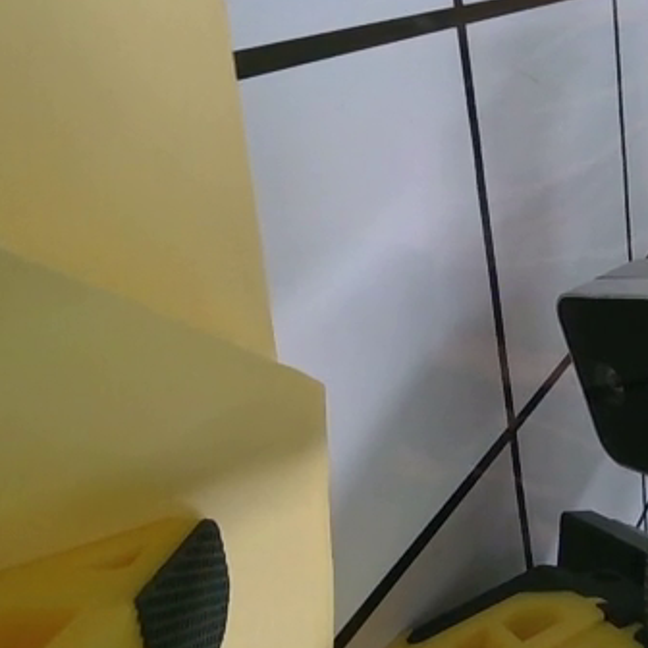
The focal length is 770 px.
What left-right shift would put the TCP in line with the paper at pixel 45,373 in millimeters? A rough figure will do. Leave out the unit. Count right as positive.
-41
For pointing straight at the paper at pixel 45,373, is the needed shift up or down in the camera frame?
up
